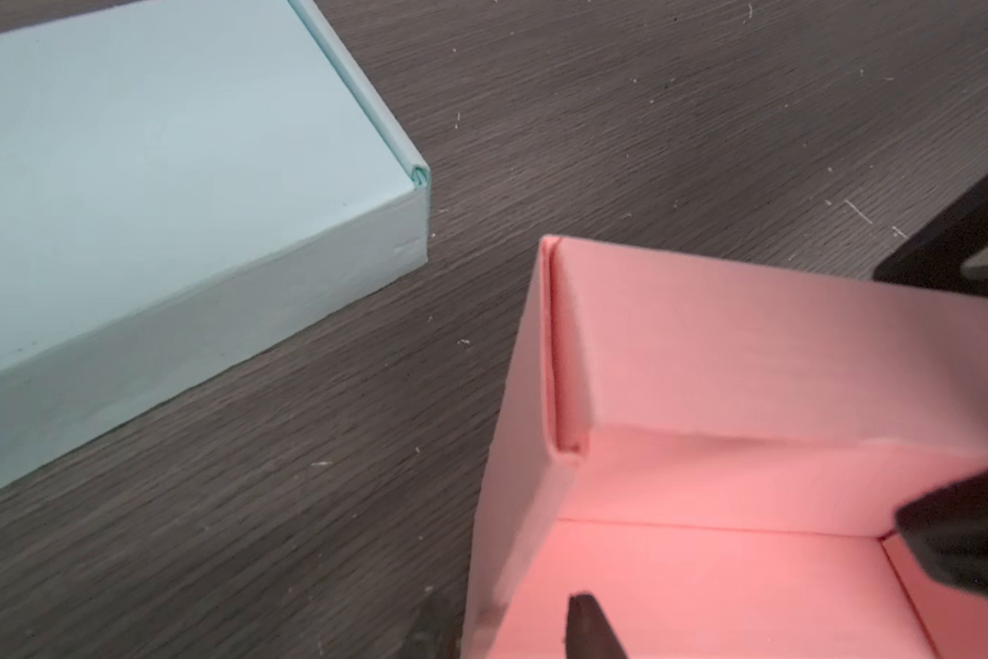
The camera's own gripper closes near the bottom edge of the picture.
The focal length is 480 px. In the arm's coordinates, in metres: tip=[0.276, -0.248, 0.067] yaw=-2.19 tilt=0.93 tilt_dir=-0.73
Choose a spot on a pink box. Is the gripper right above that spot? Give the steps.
Pink box: at (744, 369)
Going straight down, the gripper lands at: (473, 621)
Offset right in the picture ≈ 0.029 m
Offset up in the picture ≈ 0.033 m
Picture right, in the arm's axes = (cos(yaw), sin(yaw)) = (cos(-2.19), sin(-2.19)) = (-0.580, -0.814)
Picture up, in the arm's axes = (-sin(yaw), cos(yaw)) = (0.814, -0.580)
Move = offset right × picture right + offset up × picture up = 0.029 × (-0.580, -0.814) + 0.033 × (0.814, -0.580) = (0.010, -0.043) m
Goal = tip + move = (0.276, -0.248) + (0.010, -0.043) = (0.286, -0.291) m
Distance to move = √(0.010² + (-0.043)²) = 0.044 m
Lined up (within 0.02 m)? 0.044 ≥ 0.02, so no
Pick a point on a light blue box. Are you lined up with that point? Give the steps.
Light blue box: at (103, 195)
Going straight down, the gripper lands at: (473, 621)
Offset right in the picture ≈ -0.107 m
Offset up in the picture ≈ 0.097 m
Picture right, in the arm's axes = (cos(yaw), sin(yaw)) = (cos(-2.19), sin(-2.19)) = (-0.580, -0.814)
Picture up, in the arm's axes = (-sin(yaw), cos(yaw)) = (0.814, -0.580)
Move = offset right × picture right + offset up × picture up = -0.107 × (-0.580, -0.814) + 0.097 × (0.814, -0.580) = (0.141, 0.031) m
Goal = tip + move = (0.276, -0.248) + (0.141, 0.031) = (0.417, -0.217) m
Distance to move = √(0.141² + 0.031²) = 0.144 m
Lined up (within 0.02 m)? 0.144 ≥ 0.02, so no
